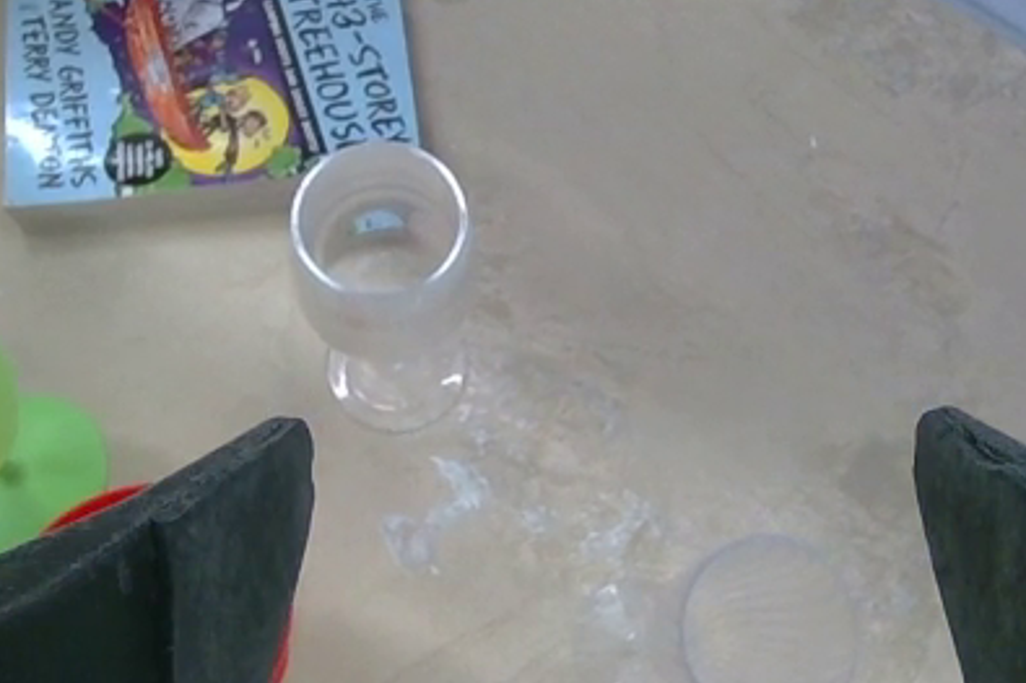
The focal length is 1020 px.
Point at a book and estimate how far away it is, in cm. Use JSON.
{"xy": [175, 84], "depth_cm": 51.8}
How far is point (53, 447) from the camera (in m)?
0.466
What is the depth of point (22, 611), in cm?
7.9
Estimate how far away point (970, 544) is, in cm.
12.6
